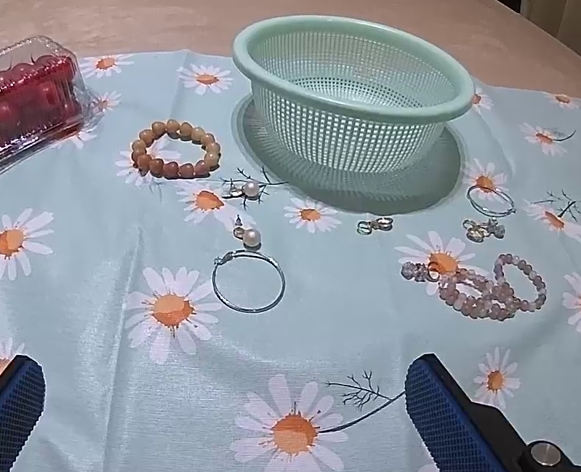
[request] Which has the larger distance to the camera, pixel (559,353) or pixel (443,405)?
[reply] Farther: pixel (559,353)
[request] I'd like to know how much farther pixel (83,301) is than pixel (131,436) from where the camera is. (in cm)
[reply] Pixel (83,301) sits 4.1 centimetres further back.
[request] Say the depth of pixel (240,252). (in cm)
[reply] That's 29.2 centimetres.
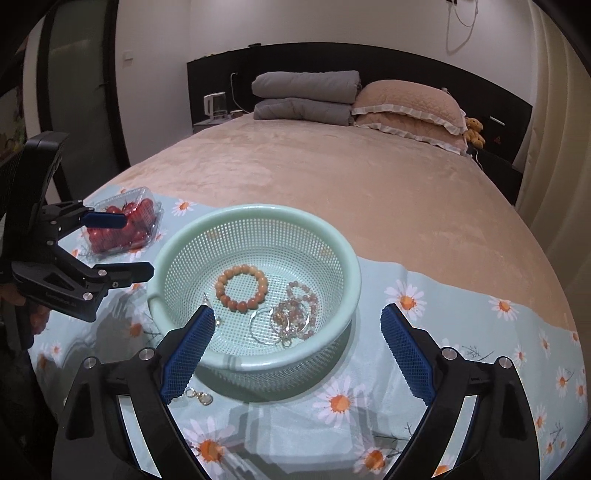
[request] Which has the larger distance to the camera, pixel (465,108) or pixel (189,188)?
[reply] Farther: pixel (465,108)
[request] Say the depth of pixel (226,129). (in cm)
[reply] That's 102.5 centimetres.
